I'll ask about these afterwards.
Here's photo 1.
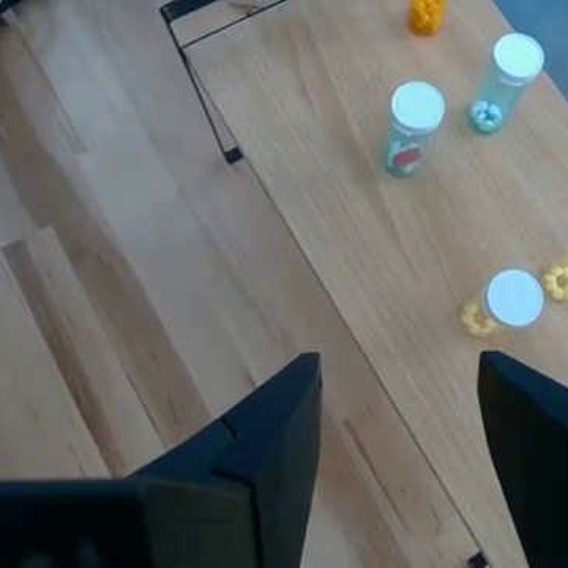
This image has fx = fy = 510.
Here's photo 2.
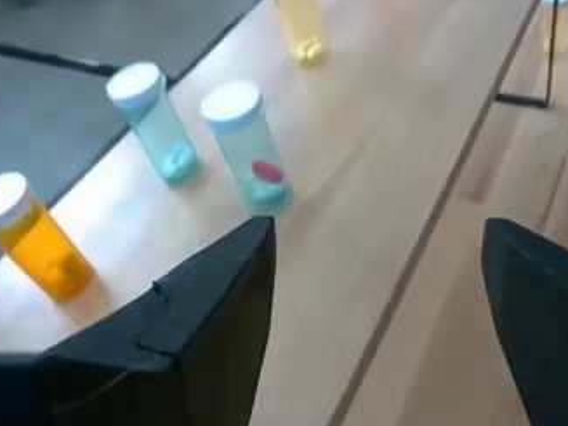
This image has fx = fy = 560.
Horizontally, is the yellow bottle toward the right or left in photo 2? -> left
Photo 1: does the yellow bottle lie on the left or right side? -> right
